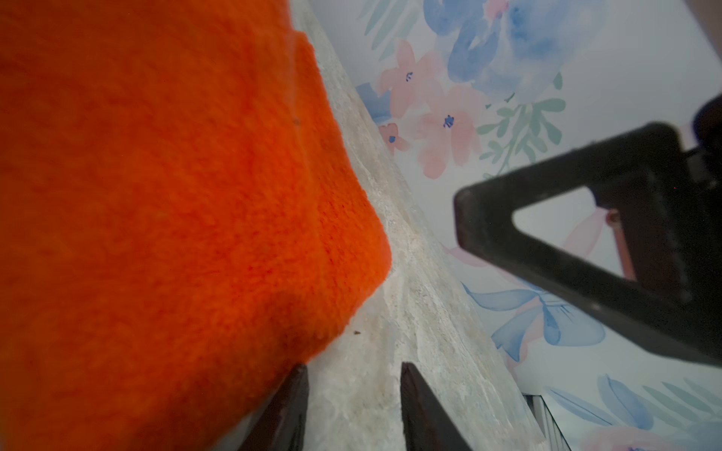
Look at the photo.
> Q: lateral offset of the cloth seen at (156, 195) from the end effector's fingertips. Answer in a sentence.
Seen from the wrist camera, the cloth seen at (156, 195) is offset from the fingertips by 0.052 metres to the left.
